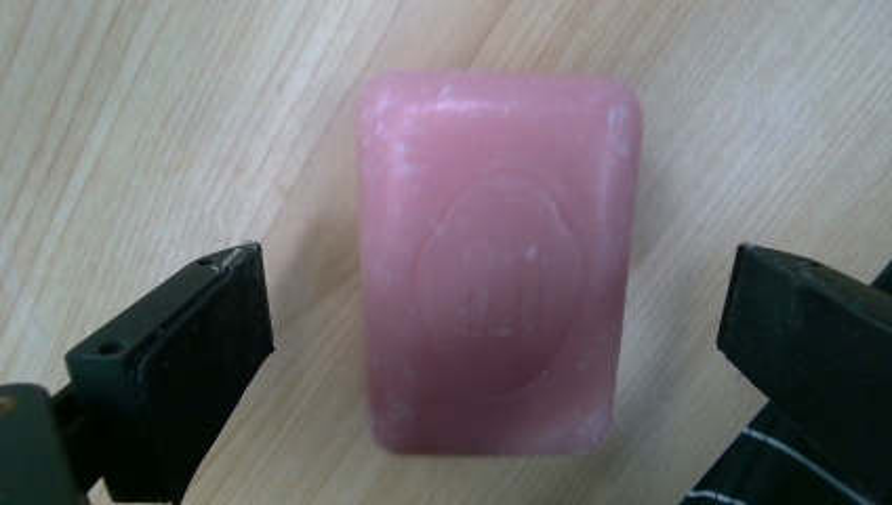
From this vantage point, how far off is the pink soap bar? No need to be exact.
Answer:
8 centimeters
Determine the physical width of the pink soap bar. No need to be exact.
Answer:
5 centimeters
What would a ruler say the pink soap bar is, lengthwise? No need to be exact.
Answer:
7 centimeters
